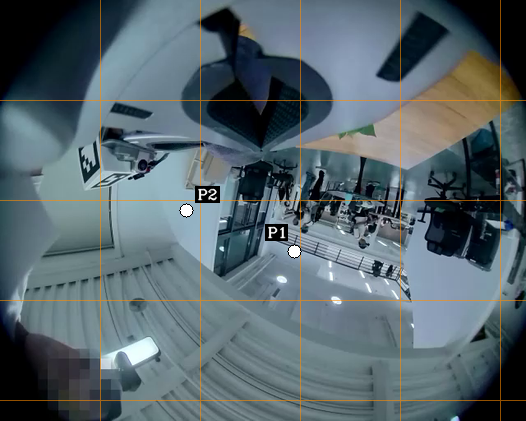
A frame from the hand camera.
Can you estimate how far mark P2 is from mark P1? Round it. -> approximately 5.9 m
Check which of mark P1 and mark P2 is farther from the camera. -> mark P1
